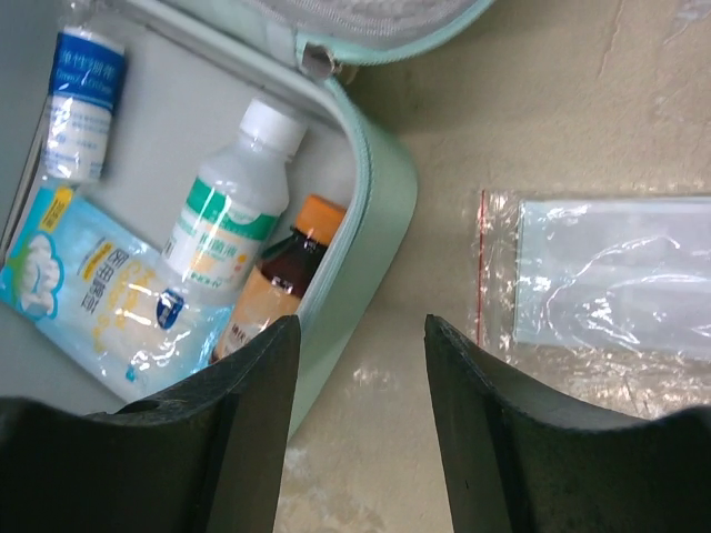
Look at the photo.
How far is the blue label at [87, 71] beyond where the jaws currently end, along the gripper axis?
[1] 10.9 inches
[2] 19.7 inches
[3] 3.3 inches
[4] 6.0 inches
4

Tell me the distance from the camera to the orange cap.
[1] 3.8 inches
[2] 7.6 inches
2

Align with the blue label at [87, 71]: left or right?
[1] right
[2] left
2

To grab the orange cap, do I steer left or right?
[1] left
[2] right
1

